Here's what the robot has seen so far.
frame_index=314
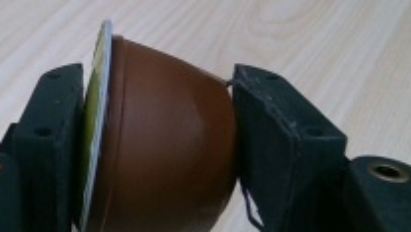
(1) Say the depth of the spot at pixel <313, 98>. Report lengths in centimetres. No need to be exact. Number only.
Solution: 26
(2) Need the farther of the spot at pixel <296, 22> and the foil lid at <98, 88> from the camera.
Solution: spot at pixel <296, 22>
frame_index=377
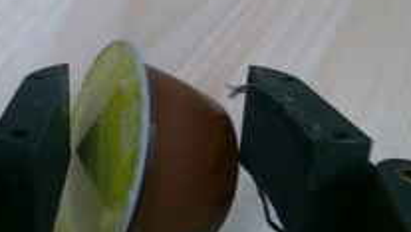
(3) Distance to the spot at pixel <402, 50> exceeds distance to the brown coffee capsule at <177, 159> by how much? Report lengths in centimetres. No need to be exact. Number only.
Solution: 9
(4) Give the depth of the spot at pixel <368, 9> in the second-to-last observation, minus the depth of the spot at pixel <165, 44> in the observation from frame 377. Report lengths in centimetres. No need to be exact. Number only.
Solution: 16
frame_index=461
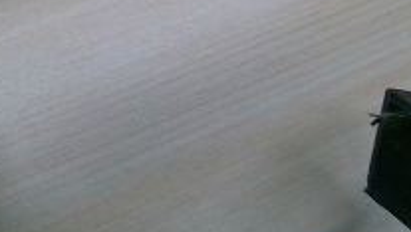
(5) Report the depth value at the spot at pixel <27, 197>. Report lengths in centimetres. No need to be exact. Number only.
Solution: 9
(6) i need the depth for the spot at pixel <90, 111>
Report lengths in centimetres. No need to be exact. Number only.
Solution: 10
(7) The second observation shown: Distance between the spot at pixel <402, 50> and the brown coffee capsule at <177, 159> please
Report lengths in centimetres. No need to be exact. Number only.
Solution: 12
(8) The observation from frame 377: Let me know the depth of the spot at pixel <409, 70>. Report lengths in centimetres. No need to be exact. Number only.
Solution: 17
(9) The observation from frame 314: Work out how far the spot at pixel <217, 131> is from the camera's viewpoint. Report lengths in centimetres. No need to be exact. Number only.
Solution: 10
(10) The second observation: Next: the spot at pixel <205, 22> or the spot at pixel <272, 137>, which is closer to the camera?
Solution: spot at pixel <272, 137>
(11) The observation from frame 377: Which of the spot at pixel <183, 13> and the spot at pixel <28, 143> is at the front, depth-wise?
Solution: spot at pixel <28, 143>
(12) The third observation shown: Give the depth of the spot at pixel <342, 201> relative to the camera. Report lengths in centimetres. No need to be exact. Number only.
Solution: 11
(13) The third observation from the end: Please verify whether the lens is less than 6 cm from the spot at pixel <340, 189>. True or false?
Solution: false
